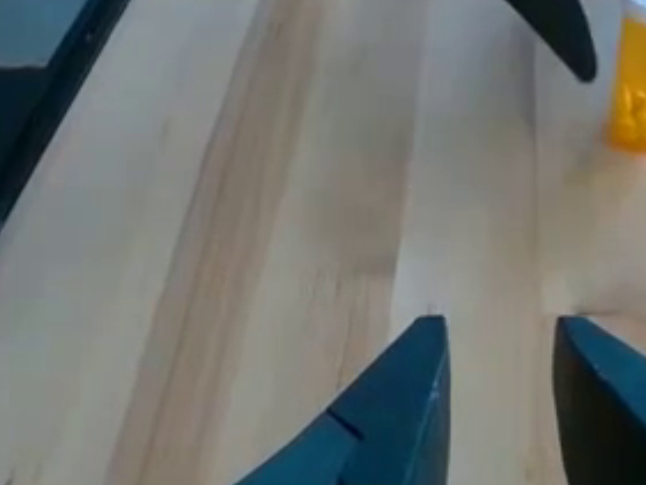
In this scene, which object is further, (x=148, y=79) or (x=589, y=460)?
(x=148, y=79)

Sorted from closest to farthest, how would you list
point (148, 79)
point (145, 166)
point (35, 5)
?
point (145, 166) → point (148, 79) → point (35, 5)

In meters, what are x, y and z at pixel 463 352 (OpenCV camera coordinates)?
(0.041, 0.032, 0.216)

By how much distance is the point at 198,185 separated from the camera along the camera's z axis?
279 mm

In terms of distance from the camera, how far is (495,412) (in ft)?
0.663

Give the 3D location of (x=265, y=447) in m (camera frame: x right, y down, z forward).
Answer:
(-0.015, 0.055, 0.209)

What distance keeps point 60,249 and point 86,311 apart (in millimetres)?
30

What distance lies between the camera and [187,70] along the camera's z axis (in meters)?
0.324

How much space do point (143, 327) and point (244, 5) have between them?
17.2 centimetres

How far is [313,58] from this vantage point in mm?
317

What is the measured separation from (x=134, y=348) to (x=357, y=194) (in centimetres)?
8.7

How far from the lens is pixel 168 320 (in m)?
0.242

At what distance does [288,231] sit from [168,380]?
6.2 cm

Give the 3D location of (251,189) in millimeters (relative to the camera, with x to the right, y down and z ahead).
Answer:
(-24, -19, 273)

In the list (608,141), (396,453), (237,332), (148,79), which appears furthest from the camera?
(148,79)

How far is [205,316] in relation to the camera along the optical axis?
24.1 centimetres

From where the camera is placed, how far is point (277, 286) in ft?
0.798

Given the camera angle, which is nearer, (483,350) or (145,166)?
(483,350)

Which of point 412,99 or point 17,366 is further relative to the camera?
point 412,99

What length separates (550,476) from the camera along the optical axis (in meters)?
0.188

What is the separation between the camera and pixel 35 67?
1.120ft

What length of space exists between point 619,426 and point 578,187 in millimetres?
187

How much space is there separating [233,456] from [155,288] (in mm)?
67
